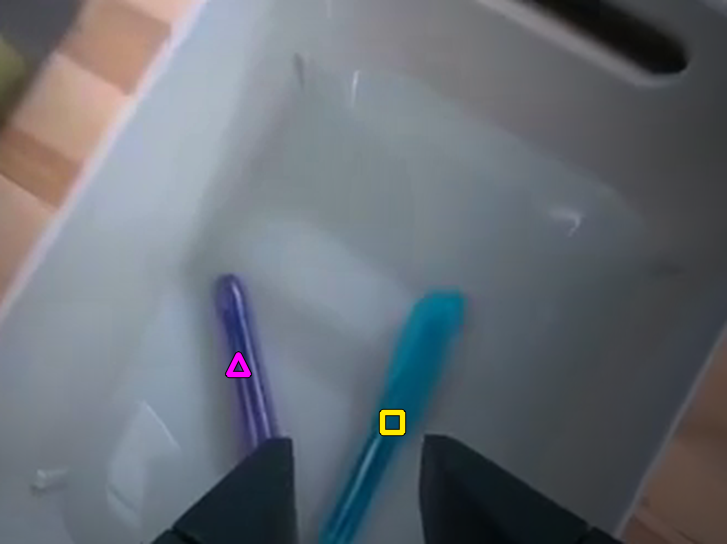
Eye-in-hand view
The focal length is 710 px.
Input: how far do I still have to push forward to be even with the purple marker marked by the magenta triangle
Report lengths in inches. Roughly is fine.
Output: 4
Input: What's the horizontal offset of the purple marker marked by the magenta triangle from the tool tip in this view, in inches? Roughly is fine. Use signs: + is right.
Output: -1
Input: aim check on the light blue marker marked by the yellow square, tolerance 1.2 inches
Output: no
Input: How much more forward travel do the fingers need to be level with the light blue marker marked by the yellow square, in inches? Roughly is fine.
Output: 4
